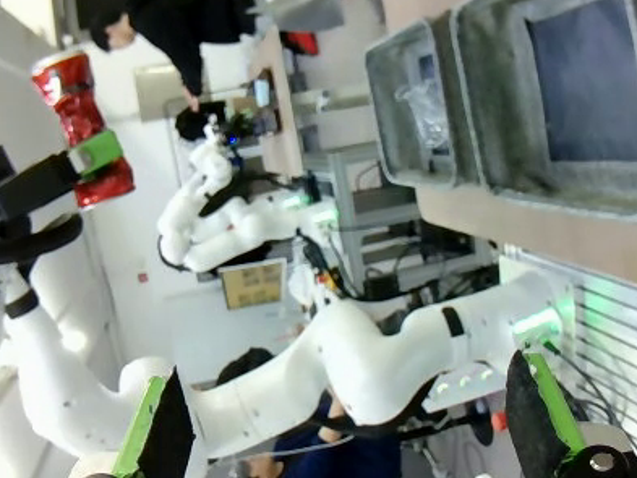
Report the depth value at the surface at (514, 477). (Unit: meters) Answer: Approximately 3.103m.
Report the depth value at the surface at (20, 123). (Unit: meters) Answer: Approximately 4.264m.
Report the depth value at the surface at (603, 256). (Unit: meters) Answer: Approximately 0.578m.
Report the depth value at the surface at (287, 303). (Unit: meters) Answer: Approximately 3.582m.
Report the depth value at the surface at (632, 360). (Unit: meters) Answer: Approximately 0.754m.
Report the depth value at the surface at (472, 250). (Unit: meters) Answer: Approximately 2.775m.
